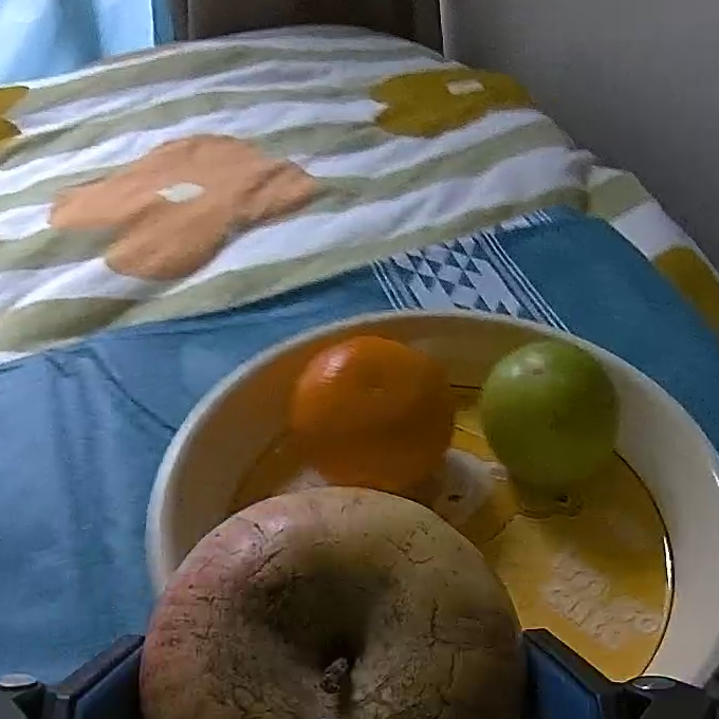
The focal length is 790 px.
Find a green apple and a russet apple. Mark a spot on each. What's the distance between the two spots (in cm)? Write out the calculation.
Green apple: pixel (546, 401), depth ~ 27.1 cm
Russet apple: pixel (334, 668), depth ~ 12.2 cm
Gap across the image ~ 9.3 cm
Depth gap = 27.1 - 12.2 = 14.9 cm
Straight-line distance = sqrt(gap across the image**2 + depth gap**2) = sqrt(9.3**2 + 14.9**2) = 17.6 cm
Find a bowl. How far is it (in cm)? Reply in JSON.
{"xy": [234, 425], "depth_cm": 29.5}
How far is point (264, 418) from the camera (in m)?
0.306
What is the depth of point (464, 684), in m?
0.116
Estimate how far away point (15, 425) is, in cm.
33.6
